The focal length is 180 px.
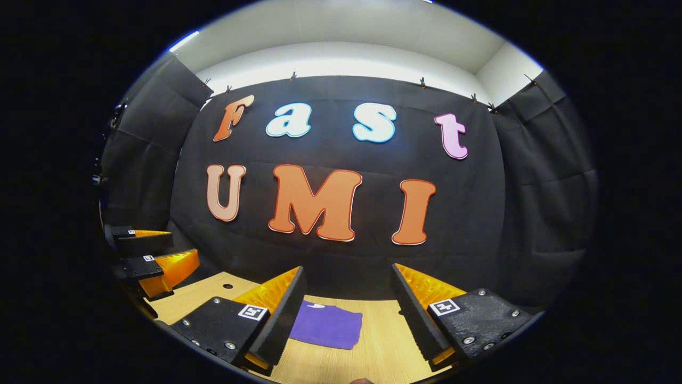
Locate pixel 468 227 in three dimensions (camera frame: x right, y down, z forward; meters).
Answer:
(0.599, 0.165, 0.642)

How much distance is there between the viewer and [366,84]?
689 mm

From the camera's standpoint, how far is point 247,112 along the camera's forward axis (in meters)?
0.730

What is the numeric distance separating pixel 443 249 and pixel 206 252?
123.2 centimetres

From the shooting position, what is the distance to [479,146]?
66.1 cm

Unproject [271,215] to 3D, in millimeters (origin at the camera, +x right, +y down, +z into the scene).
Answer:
(-305, 93, 692)

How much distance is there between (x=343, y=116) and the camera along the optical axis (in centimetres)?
68.2

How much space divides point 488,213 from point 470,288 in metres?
0.487

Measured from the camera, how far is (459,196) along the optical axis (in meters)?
0.652

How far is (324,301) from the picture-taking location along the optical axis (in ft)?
2.186

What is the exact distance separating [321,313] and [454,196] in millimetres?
809

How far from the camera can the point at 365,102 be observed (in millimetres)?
684

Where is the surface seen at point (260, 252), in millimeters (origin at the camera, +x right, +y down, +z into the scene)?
(-384, 295, 706)

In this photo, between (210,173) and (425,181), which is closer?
(425,181)

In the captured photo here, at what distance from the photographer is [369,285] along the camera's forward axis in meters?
0.691

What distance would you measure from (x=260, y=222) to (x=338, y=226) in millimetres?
353

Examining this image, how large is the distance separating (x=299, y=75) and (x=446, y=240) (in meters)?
1.236

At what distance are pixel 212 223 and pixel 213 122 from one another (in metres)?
0.699

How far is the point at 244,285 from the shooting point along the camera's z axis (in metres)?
0.666
